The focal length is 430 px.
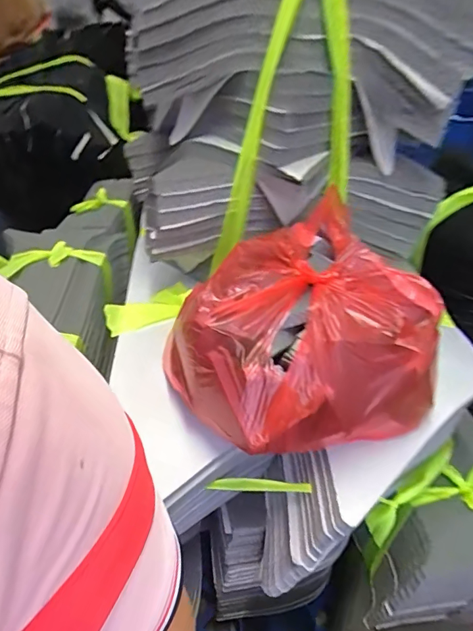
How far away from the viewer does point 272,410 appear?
0.389 meters

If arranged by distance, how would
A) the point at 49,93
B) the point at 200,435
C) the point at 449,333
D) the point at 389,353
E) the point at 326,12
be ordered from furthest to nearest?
1. the point at 49,93
2. the point at 449,333
3. the point at 326,12
4. the point at 200,435
5. the point at 389,353

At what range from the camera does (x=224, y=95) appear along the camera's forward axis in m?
0.663

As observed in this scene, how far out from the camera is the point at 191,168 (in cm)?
66.4

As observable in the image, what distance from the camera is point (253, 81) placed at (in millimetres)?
624

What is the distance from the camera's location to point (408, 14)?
0.591 metres

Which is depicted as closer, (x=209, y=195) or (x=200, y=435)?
(x=200, y=435)

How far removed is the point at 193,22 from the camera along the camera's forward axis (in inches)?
24.35

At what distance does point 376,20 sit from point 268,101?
13.7 centimetres

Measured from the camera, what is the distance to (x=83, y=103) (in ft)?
3.762

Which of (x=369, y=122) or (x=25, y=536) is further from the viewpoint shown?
(x=369, y=122)

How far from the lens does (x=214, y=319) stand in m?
0.421

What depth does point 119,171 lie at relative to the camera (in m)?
1.119

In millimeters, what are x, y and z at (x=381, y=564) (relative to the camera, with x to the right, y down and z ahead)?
(256, 440, 714)

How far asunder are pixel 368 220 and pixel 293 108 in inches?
8.81

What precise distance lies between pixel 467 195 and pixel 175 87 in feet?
1.781

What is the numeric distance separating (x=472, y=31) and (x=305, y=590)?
0.898 meters

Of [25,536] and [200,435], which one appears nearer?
[25,536]

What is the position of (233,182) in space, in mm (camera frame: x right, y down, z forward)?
(-8, -169, 644)

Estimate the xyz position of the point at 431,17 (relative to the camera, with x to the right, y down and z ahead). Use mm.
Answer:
(209, -313, 588)

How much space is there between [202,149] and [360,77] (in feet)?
0.697

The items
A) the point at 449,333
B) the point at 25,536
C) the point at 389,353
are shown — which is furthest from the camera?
the point at 449,333

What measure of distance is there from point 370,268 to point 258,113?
27.4cm
